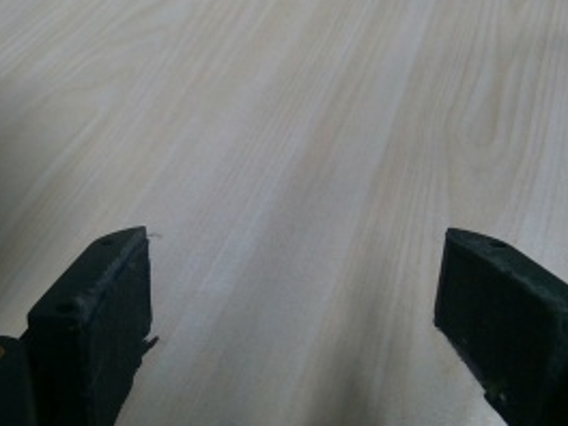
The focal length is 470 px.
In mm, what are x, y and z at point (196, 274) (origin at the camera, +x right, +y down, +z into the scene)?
(-30, 21, 157)

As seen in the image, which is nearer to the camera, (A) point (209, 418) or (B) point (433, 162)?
(A) point (209, 418)

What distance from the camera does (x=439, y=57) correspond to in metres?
0.227

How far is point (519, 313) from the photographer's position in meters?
0.079

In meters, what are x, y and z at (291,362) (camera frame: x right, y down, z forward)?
(0.002, 0.045, 0.139)

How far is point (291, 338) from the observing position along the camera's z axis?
14.3cm

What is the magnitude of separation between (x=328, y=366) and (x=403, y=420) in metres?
0.025

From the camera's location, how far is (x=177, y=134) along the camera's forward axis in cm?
19.7

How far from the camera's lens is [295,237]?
16.6 cm

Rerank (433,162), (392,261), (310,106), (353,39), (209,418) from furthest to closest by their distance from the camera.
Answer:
1. (353,39)
2. (310,106)
3. (433,162)
4. (392,261)
5. (209,418)

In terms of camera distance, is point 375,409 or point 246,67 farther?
point 246,67

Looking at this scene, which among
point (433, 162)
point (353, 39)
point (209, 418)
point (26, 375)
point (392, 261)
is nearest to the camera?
point (26, 375)

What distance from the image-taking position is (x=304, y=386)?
0.135 metres

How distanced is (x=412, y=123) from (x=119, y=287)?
0.154 m

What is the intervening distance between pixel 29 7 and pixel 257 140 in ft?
0.567

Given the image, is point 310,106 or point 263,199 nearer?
point 263,199

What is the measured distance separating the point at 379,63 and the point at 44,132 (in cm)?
15.6

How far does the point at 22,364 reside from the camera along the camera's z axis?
6.2 centimetres

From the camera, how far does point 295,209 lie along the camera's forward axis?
0.173 metres

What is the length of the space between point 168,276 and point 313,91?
0.108 m

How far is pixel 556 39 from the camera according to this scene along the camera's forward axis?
0.768 feet

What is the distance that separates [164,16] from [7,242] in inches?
5.91

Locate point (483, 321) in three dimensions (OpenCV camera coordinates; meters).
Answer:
(0.037, 0.021, 0.089)
